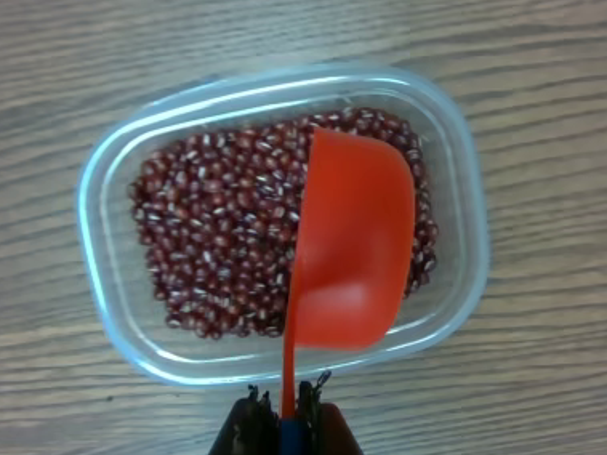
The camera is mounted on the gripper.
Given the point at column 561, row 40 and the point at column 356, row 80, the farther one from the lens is the point at column 561, row 40.
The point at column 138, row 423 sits 287 millimeters from the camera.
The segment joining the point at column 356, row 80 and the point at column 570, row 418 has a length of 228 millimeters.
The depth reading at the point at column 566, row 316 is 281 millimeters.
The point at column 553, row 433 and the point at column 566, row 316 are 68 millimeters apart.
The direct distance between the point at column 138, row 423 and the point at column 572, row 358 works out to 244 millimeters.
